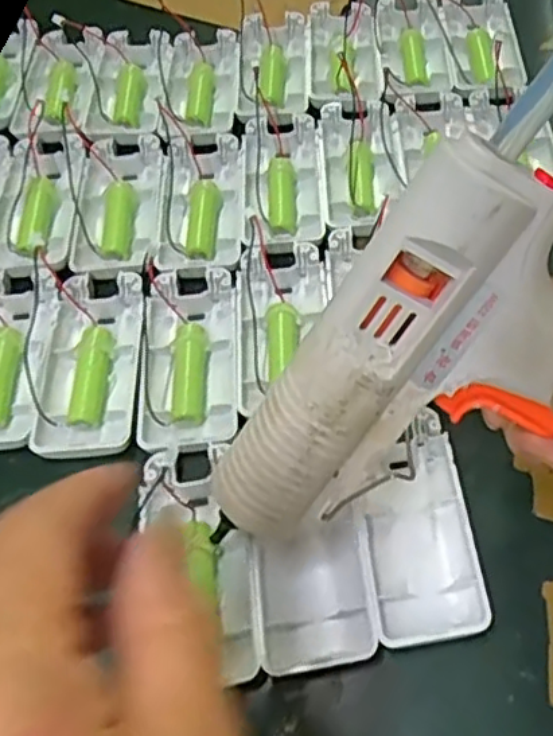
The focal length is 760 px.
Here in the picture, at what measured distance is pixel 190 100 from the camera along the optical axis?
0.451 metres

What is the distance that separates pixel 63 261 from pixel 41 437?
0.096m

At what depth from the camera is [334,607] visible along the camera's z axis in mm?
323

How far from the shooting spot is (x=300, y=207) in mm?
411

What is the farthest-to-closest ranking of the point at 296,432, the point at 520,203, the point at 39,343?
the point at 39,343 → the point at 296,432 → the point at 520,203

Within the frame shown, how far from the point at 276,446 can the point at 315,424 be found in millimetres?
19

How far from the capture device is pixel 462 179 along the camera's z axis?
8.78 inches

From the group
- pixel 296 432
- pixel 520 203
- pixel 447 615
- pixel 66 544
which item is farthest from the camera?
pixel 447 615

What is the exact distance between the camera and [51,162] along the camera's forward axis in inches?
17.36

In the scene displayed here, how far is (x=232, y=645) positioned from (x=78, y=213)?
23.6cm

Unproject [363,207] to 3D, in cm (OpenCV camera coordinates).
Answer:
(4.7, -8.6, 40.0)

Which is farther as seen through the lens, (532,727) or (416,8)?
(416,8)

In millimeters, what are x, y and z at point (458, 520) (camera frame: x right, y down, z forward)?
(78, 64, 329)

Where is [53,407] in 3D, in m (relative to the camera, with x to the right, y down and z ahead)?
(-0.102, 0.016, 0.371)

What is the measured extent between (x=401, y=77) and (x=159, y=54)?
0.154 meters

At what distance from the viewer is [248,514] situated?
30.0cm

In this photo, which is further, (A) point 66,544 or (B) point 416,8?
(B) point 416,8

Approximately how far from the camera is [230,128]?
433 mm

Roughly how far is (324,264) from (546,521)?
0.528 feet

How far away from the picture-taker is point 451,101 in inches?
16.84

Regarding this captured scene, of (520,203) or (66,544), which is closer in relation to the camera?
(66,544)

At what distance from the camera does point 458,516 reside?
0.330 metres

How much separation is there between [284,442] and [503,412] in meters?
0.082
